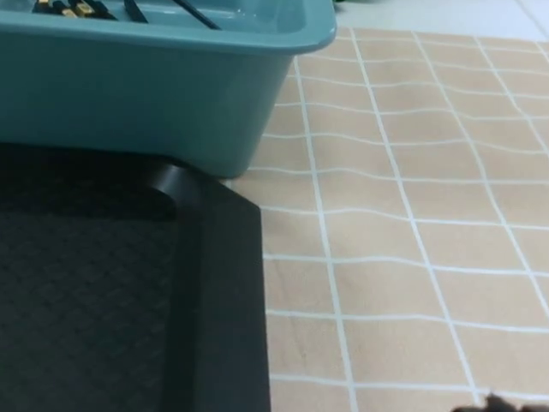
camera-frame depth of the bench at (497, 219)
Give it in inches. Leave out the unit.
17.1
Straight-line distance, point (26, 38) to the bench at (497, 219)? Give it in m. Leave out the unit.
0.262
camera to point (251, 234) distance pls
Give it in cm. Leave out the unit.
34.4
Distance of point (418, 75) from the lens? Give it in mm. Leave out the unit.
582
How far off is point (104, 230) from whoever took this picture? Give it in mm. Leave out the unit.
375
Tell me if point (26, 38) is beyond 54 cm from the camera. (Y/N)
N
